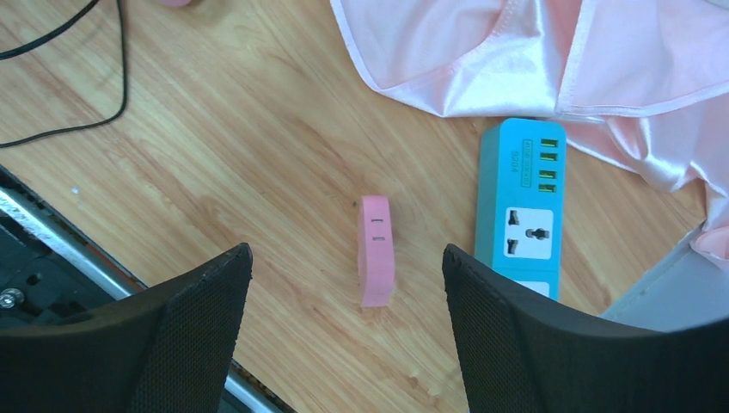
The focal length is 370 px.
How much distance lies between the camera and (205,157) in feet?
0.84

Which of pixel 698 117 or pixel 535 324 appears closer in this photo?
pixel 535 324

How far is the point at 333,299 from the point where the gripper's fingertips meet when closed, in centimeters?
15.1

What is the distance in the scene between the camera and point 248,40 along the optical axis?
0.815 ft

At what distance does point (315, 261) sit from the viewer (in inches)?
11.08

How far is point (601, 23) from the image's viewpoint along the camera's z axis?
22.4cm

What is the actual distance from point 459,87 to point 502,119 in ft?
0.16

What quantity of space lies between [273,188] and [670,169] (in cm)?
29.0

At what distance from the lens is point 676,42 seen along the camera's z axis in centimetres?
26.8

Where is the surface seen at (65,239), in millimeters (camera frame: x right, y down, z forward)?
(-207, 25, 256)

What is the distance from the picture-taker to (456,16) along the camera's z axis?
0.843 feet

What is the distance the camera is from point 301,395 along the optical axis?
0.981 ft

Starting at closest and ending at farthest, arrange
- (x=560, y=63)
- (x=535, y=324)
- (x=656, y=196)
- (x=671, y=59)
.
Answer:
1. (x=535, y=324)
2. (x=560, y=63)
3. (x=671, y=59)
4. (x=656, y=196)

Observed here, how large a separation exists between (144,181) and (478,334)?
0.24 m

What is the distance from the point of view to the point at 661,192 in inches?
12.25

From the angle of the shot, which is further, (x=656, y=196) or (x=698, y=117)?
(x=656, y=196)

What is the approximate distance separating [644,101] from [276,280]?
0.28 m

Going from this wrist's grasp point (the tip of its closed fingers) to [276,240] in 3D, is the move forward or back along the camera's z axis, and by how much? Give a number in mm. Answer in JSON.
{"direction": "forward", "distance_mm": 125}

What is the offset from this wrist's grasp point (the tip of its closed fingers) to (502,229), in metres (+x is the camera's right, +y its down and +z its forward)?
(0.101, -0.003, 0.100)

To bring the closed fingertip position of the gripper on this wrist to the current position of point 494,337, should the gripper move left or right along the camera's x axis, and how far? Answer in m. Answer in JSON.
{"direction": "right", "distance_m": 0.039}

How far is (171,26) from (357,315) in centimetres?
24.4

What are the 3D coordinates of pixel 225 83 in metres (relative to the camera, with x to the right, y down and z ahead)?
(-0.092, -0.082, 0.251)

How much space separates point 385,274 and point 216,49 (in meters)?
0.18

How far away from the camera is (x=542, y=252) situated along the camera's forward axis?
0.25 m

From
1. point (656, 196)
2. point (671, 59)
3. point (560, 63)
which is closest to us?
point (560, 63)

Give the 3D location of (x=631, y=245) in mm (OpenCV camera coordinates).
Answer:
(233, 36, 316)
